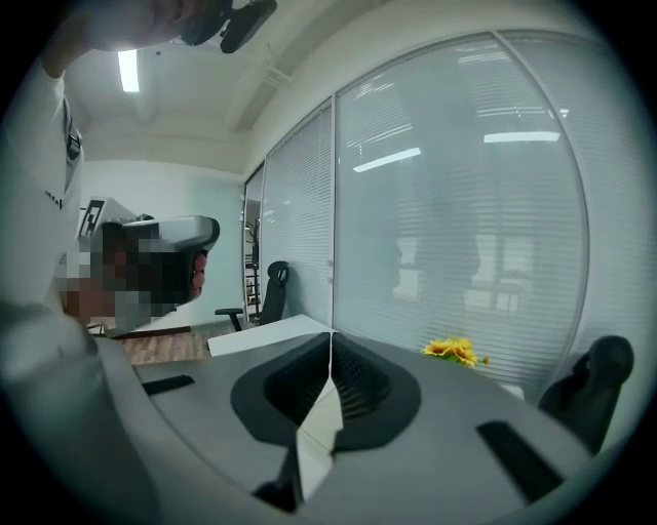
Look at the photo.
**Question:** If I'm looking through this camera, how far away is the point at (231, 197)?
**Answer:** around 196.8 centimeters

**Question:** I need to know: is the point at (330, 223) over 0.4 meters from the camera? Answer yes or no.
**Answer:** yes

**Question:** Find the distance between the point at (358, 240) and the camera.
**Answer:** around 72.4 centimeters

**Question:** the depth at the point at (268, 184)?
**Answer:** around 139.6 centimeters

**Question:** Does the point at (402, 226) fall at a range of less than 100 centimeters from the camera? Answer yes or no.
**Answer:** yes

